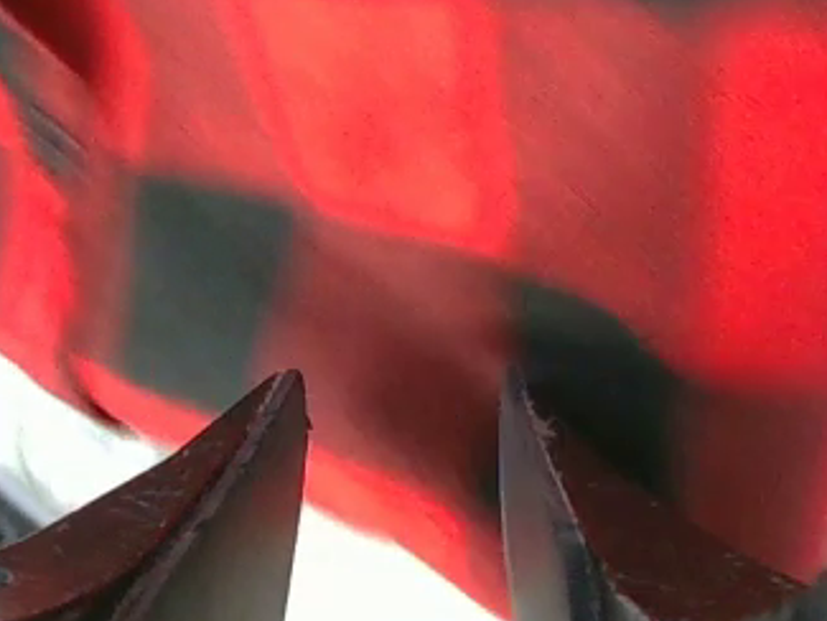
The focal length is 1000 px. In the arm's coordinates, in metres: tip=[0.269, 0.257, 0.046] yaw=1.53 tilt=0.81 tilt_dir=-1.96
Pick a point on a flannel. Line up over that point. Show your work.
Flannel: pixel (395, 34)
Where the gripper would land: (477, 343)
Offset right in the picture ~ -0.013 m
Offset up in the picture ~ 0.049 m
Picture right, in the arm's axes = (cos(yaw), sin(yaw)) = (cos(1.53), sin(1.53)) = (0.041, 0.999)
Picture up, in the arm's axes = (-sin(yaw), cos(yaw)) = (-0.999, 0.041)
Move = offset right * picture right + offset up * picture up = -0.013 * (0.041, 0.999) + 0.049 * (-0.999, 0.041) = (-0.049, -0.011) m
Goal = tip + move = (0.269, 0.257) + (-0.049, -0.011) = (0.220, 0.246) m
Distance to move = sqrt((-0.049)**2 + (-0.011)**2) = 0.050 m
Already lined up (within 0.02 m)? 0.050 >= 0.02, so no
